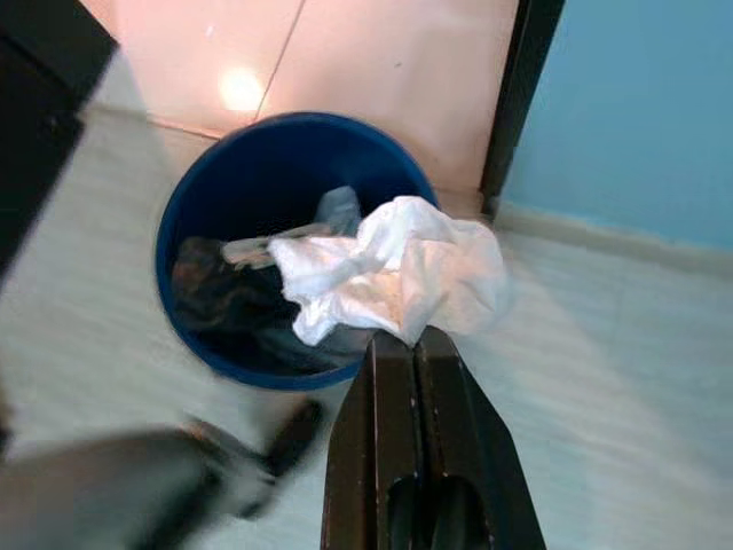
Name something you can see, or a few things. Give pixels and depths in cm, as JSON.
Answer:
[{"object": "blue bin", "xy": [194, 206], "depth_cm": 51.7}]

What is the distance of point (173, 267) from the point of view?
0.49 metres

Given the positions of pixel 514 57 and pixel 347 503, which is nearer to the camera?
pixel 347 503

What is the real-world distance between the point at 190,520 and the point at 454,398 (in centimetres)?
37.3

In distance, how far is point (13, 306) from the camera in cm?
84.9

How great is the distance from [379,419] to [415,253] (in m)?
0.05

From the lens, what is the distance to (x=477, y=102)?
82.8 centimetres

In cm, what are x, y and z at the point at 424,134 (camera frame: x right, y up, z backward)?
(10.1, 24.0, -82.4)

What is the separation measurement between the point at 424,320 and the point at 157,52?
109.6cm

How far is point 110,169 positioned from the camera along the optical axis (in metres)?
0.91

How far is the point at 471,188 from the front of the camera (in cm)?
78.6

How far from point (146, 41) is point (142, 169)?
11.70 inches

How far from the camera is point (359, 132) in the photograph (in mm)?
506

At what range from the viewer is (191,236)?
517mm

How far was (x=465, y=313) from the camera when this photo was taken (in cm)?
11.0

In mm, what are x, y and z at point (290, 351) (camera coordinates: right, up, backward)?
(-86, -91, -517)

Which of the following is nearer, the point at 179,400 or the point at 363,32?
the point at 179,400

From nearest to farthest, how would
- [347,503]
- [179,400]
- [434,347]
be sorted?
1. [347,503]
2. [434,347]
3. [179,400]
